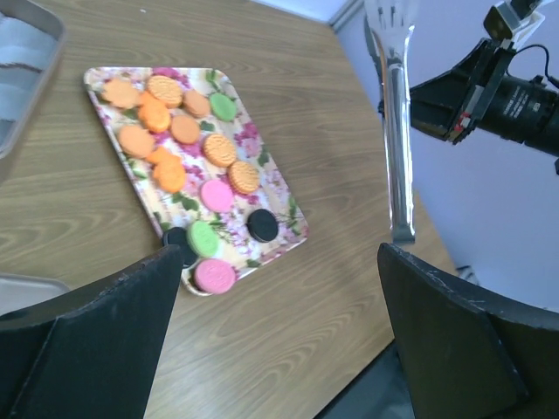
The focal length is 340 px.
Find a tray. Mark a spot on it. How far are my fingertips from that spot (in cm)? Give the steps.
Where the fingertips would meet: at (278, 252), depth ≈ 14.9 cm
Tray: at (168, 209), depth ≈ 39.6 cm
Forward = object depth − fingertip depth = 39.6 − 14.9 = 24.7 cm
Right of the fingertips ≈ -13.1 cm
Down from the fingertips ≈ -2.0 cm
Distance = √(forward² + right² + down²) = √(24.7² + (-13.1)² + (-2.0)²) = 28.0 cm
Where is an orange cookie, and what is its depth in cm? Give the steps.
Pixel: (220, 150)
Opposite edges: (206, 138), (232, 163)
Size in the image = √((232 − 206)² + (163 − 138)²) = 36 px
Real size ≈ 4.7 cm
Distance from the camera = focal length × real size / size in the image = 340 × 4.7 / 36 = 44.4 cm
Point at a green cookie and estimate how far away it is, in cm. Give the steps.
Pixel: (224, 108)
Opposite edges: (211, 95), (234, 118)
Size in the image = √((234 − 211)² + (118 − 95)²) = 33 px
Real size ≈ 4.8 cm
Distance from the camera = focal length × real size / size in the image = 340 × 4.8 / 33 = 49.5 cm
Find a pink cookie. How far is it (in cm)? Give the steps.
Pixel: (214, 274)
Opposite edges: (195, 271), (235, 281)
Size in the image = √((235 − 195)² + (281 − 271)²) = 41 px
Real size ≈ 4.8 cm
Distance from the camera = focal length × real size / size in the image = 340 × 4.8 / 41 = 39.8 cm
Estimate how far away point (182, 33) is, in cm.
53.1
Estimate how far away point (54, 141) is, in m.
0.350
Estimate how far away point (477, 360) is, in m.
0.075
